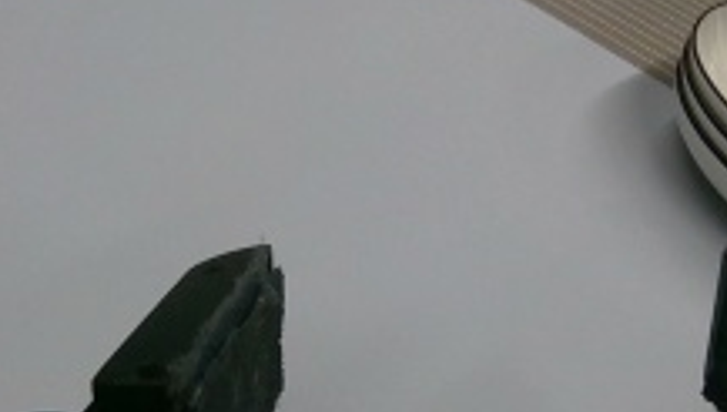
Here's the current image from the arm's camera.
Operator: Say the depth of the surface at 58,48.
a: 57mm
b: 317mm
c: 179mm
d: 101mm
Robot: b
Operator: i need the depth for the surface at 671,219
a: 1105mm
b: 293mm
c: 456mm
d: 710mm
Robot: b
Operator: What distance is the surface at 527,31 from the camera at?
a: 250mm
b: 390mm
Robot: b
